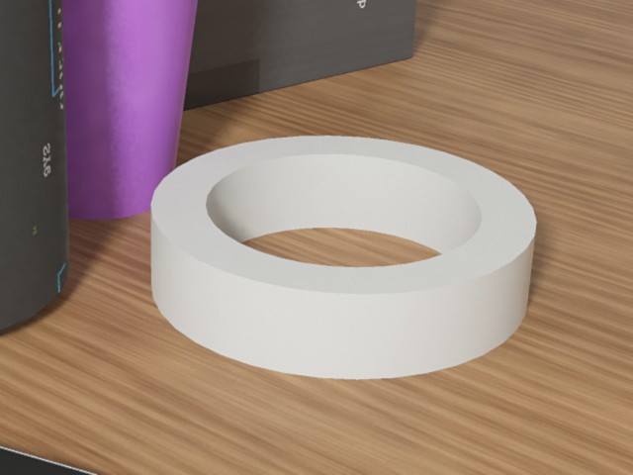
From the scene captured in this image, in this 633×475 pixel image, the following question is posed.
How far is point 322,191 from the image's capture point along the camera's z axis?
1.543 feet

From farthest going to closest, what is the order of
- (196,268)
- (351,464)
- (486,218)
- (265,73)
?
(265,73) > (486,218) > (196,268) > (351,464)

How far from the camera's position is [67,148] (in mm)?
461

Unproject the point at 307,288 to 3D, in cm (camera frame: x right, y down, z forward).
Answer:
(-0.2, 1.3, 38.5)

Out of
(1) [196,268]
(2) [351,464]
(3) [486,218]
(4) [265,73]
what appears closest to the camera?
(2) [351,464]

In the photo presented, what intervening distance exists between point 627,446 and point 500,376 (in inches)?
1.61

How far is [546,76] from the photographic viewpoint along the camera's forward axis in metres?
0.612

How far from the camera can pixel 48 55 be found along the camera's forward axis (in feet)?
1.269

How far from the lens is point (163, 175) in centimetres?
48.1

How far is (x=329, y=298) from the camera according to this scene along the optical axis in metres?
0.384

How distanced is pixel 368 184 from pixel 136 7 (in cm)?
8.7

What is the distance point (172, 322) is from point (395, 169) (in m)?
0.089

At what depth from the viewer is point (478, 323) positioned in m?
0.402

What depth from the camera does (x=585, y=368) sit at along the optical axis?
0.404m

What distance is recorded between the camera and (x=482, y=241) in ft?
1.359

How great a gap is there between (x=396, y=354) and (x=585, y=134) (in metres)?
0.192

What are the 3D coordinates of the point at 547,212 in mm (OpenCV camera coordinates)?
(73, -8, 493)

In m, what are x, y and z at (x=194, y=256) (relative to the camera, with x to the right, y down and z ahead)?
(-0.031, 0.005, 0.399)

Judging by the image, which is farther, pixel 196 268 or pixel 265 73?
pixel 265 73

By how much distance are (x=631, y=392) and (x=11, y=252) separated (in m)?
0.159

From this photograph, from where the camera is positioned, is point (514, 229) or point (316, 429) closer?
point (316, 429)

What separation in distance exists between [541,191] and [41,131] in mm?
185

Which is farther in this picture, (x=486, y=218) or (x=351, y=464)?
(x=486, y=218)
